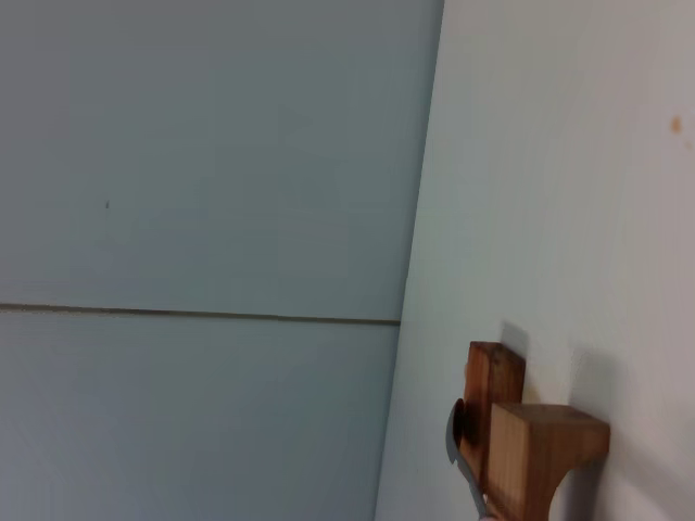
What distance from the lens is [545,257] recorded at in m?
0.287

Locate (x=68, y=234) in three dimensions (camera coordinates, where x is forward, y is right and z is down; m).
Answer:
(0.464, -0.200, -0.019)

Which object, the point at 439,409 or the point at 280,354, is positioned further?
the point at 280,354

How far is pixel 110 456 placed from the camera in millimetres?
509

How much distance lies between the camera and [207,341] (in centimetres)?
50.2

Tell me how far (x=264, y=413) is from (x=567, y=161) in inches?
13.22

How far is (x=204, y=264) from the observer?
484mm

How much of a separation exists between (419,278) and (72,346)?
0.853 feet

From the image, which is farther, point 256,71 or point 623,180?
point 256,71

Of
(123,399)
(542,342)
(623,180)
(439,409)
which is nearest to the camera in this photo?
(623,180)

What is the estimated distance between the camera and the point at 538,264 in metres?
0.294

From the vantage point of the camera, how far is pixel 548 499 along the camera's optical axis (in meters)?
0.238

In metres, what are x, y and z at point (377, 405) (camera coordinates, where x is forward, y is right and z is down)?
(0.537, 0.018, 0.117)

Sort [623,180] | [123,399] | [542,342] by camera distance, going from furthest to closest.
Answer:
[123,399] > [542,342] > [623,180]

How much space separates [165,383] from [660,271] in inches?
15.34

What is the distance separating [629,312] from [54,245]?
15.23 inches

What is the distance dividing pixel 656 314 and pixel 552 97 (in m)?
0.118

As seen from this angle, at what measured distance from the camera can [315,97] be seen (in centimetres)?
46.5

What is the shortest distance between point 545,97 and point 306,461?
1.176 feet

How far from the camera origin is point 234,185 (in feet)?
1.550

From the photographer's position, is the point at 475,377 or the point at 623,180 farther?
the point at 475,377

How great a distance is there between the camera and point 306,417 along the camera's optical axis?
1.730 ft

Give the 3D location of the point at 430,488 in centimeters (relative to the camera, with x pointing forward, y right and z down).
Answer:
(42.5, 4.9, 14.6)
